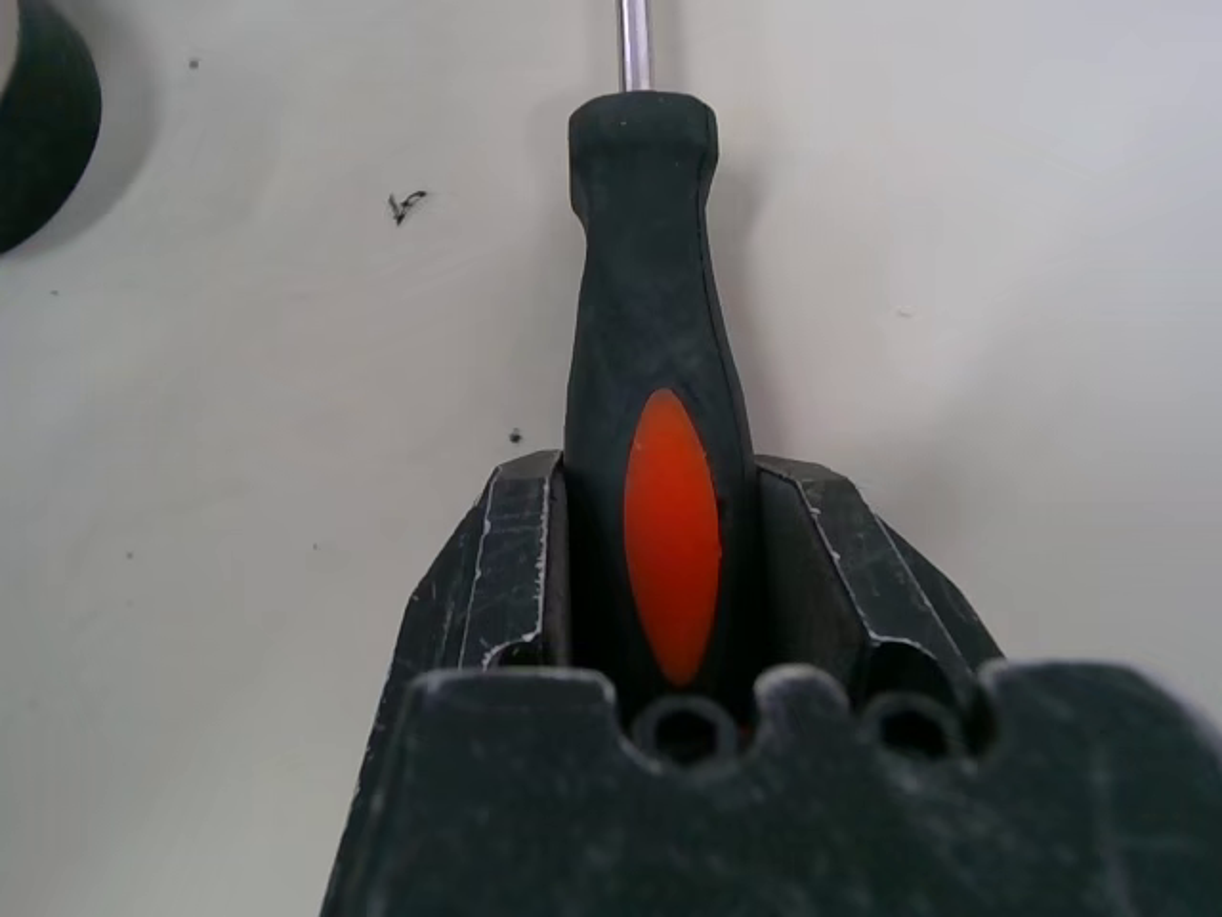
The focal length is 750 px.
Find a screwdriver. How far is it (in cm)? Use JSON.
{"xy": [659, 459], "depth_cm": 8.8}
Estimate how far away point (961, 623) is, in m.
0.06
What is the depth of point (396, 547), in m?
0.10
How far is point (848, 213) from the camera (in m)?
0.11
